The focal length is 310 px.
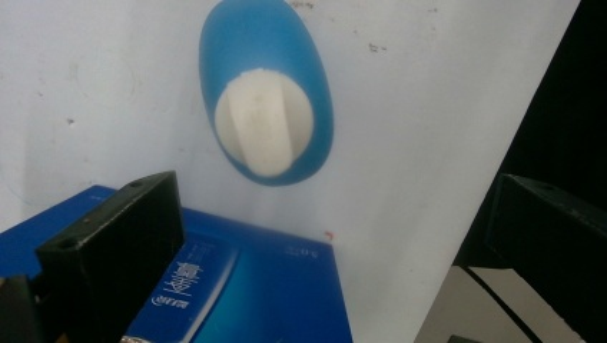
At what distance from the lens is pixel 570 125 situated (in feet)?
1.24

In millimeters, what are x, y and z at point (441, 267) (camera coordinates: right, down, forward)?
(155, 108, 348)

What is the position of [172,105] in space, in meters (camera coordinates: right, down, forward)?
(-0.120, -0.061, 0.284)

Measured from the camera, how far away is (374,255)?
339 millimetres

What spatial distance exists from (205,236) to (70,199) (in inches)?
4.72

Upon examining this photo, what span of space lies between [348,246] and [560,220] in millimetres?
275

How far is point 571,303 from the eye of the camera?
0.07 metres

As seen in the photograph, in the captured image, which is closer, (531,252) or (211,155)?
(531,252)

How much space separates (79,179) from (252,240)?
0.594 feet

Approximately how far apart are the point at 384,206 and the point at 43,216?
296mm

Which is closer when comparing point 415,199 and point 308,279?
point 308,279

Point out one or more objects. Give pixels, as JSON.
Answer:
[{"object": "bottle", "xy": [268, 59]}]

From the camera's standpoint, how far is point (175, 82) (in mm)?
278

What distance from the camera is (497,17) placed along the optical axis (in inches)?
10.67

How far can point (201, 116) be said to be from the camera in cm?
28.7

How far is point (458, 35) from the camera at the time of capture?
274mm

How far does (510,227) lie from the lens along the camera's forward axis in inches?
3.33

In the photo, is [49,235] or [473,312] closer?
[49,235]
